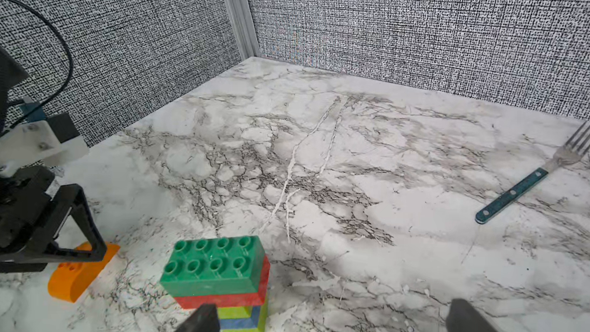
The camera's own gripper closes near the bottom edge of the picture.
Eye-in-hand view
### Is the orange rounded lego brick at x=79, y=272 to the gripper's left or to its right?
left

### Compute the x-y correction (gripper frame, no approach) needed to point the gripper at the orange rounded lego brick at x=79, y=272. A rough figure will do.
left: 27 centimetres and down: 14 centimetres

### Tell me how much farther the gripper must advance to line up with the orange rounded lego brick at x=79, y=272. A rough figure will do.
about 15 centimetres

